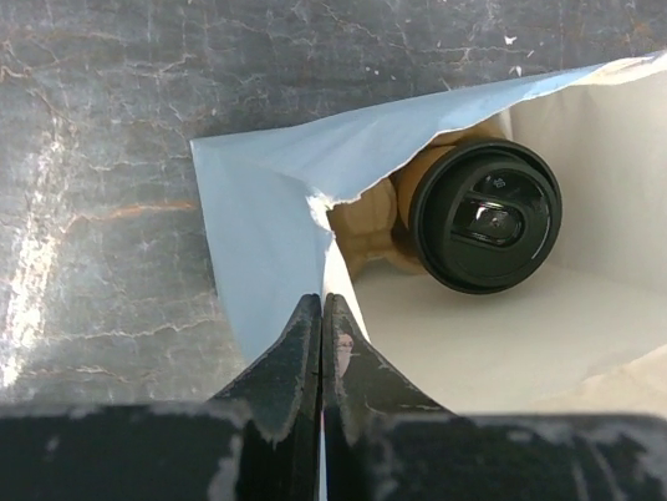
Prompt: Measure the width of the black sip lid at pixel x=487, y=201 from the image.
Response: 81 millimetres, roughly.

